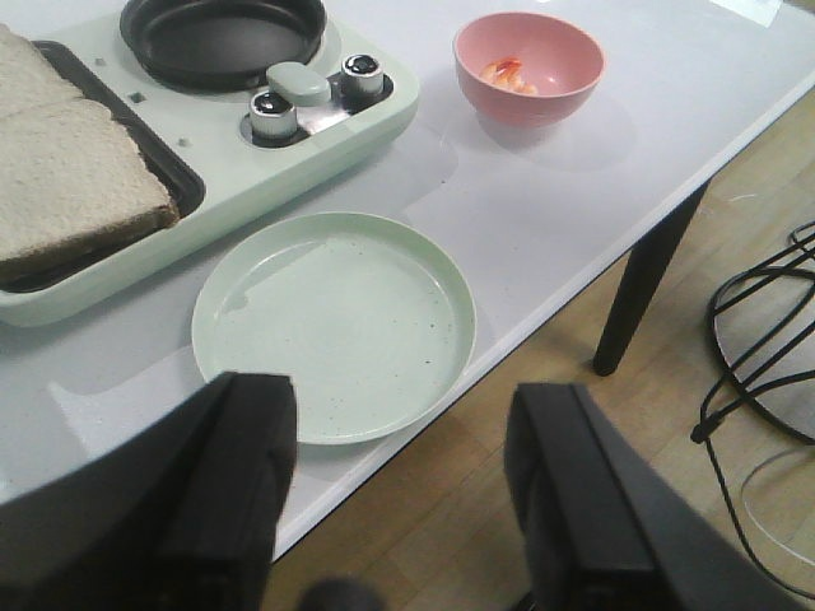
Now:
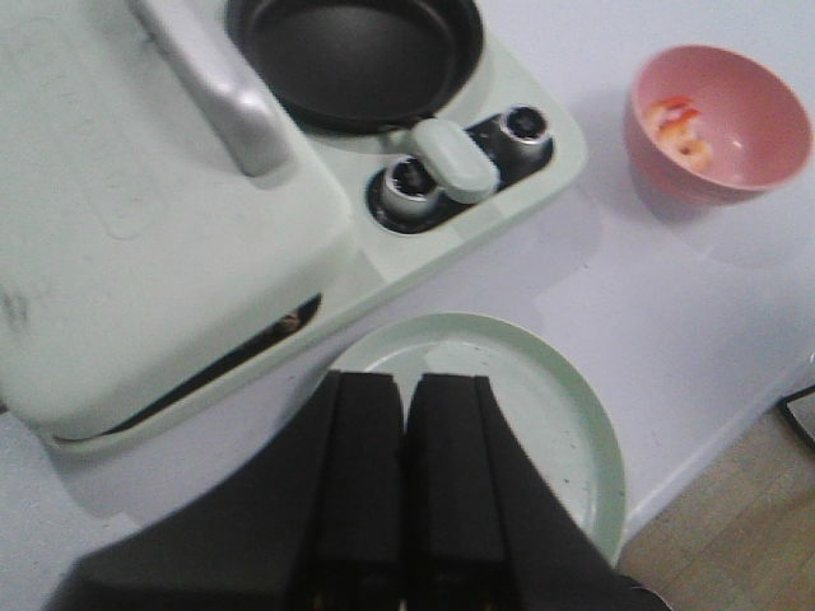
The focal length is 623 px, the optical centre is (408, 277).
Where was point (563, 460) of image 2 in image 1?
[429, 312]
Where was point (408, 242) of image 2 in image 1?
[274, 154]
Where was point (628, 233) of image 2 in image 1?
[478, 157]
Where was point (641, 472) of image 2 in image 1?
[499, 317]
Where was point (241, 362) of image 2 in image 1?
[136, 241]
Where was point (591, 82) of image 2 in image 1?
[441, 62]
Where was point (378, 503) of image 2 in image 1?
on the gripper
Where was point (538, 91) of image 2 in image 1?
[380, 52]
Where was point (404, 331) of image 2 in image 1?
[286, 234]
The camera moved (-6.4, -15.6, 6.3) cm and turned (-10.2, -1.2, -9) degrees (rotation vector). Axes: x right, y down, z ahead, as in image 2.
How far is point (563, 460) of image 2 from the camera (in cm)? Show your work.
Same point in image 1: (429, 312)
Lens distortion: small
Without the rotation = (429, 312) rotated by (10.2, 1.2, 9) degrees = (445, 205)
Shift in y = 205 − 460 = -255 px
Pixels from centre = 205 − 277 = -72 px
Depth = (focal length × move down − pixels from centre × move ahead) ÷ shift = (623 × (-15.6) − (-72) × 6.3) ÷ (-255) = (-9718.8 − (-453.6)) ÷ (-255) = -9265.2 ÷ (-255) = 36.3 cm
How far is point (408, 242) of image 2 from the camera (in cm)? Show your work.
Same point in image 1: (274, 154)
Lens distortion: small
Without the rotation = (274, 154) rotated by (10.2, 1.2, 9) degrees = (311, 14)
Shift in y = 14 − 242 = -228 px
Pixels from centre = 14 − 277 = -263 px
Depth = (focal length × move down − pixels from centre × move ahead) ÷ shift = (623 × (-15.6) − (-263) × 6.3) ÷ (-228) = (-9718.8 − (-1656.9)) ÷ (-228) = -8061.9 ÷ (-228) = 35.4 cm
